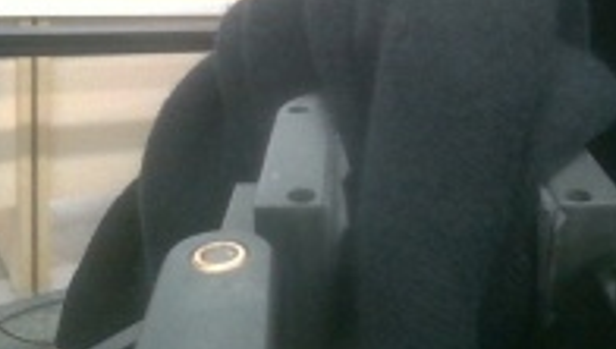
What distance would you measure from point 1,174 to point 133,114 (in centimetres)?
30.5

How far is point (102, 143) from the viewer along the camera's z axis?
1.592 meters

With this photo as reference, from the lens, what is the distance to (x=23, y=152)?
1.490 meters

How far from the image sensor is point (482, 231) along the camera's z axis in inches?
3.04

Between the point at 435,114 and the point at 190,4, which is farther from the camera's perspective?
the point at 190,4

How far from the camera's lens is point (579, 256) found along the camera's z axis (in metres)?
0.078

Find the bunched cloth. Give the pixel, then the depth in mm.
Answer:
[451,143], 78 mm

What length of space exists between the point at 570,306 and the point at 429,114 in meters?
0.028

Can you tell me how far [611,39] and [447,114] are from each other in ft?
5.010

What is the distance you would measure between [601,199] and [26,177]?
1.576 m

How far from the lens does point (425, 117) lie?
0.260ft

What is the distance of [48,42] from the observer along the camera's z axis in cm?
102.2

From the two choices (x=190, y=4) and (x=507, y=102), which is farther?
(x=190, y=4)

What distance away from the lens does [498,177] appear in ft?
0.257

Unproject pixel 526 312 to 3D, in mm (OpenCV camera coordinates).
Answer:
(27, 17, 83)

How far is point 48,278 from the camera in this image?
1.682 meters

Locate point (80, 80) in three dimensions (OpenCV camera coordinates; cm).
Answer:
(-49.3, -20.7, 149.8)
